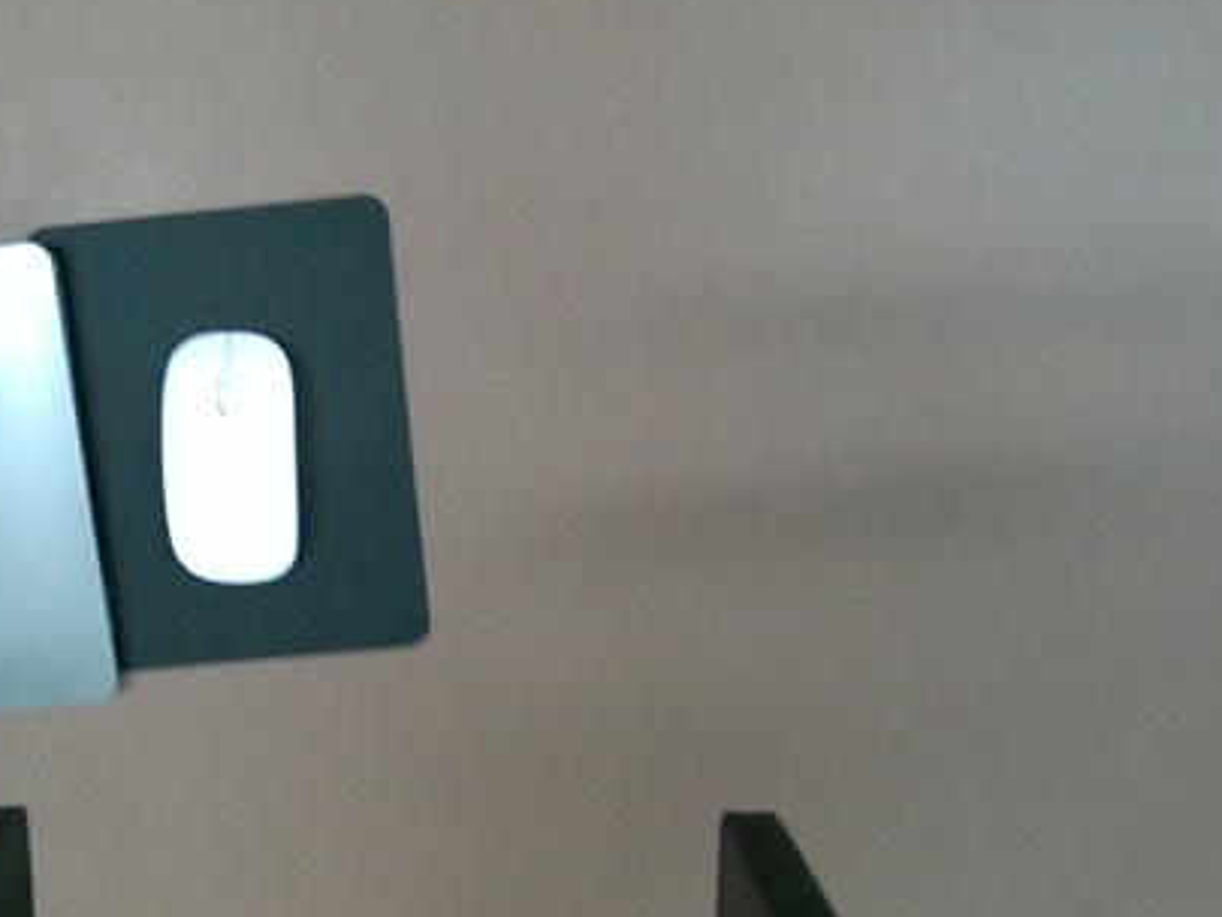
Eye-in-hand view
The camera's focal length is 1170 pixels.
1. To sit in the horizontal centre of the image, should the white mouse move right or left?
right
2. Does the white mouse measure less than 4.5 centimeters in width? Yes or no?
no
